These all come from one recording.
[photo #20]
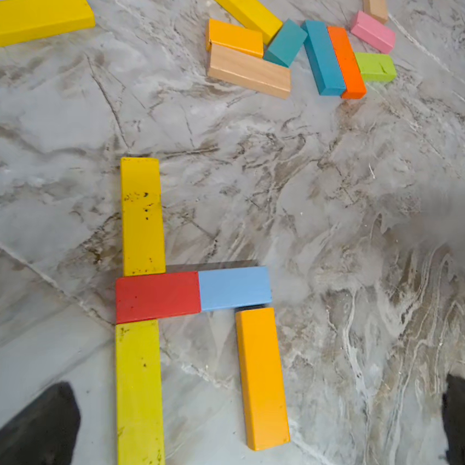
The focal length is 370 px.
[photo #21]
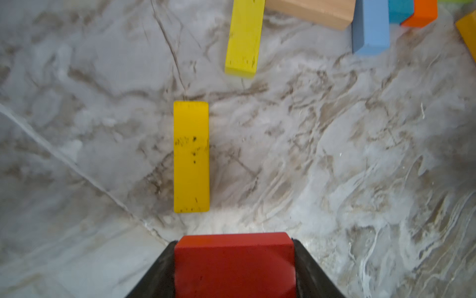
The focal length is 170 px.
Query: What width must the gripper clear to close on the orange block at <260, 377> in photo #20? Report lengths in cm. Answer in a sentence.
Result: The span of the orange block at <260, 377> in photo #20 from edge to edge is 3.2cm.
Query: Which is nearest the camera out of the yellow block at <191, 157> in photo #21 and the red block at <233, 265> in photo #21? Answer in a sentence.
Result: When the yellow block at <191, 157> in photo #21 and the red block at <233, 265> in photo #21 are compared by distance to the camera, the closer is the red block.
